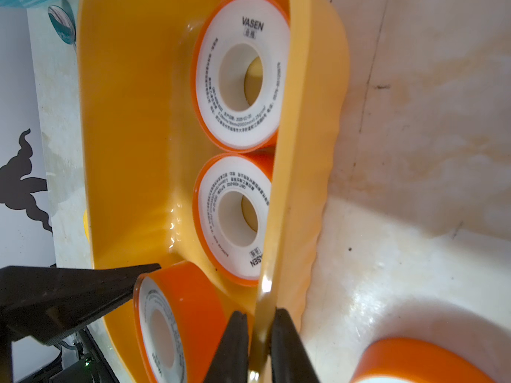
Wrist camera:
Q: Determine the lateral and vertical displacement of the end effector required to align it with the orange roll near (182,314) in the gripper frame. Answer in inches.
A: It's 1.5 in to the left and 0.8 in down in the gripper's frame.
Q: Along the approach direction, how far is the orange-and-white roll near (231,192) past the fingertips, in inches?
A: Roughly 2.7 in ahead of the tips.
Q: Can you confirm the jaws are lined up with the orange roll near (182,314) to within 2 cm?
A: No.
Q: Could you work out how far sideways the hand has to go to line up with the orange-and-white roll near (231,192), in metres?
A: I'd say 0.018 m to the left.
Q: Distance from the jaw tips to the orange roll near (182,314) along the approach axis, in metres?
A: Close to 0.019 m.
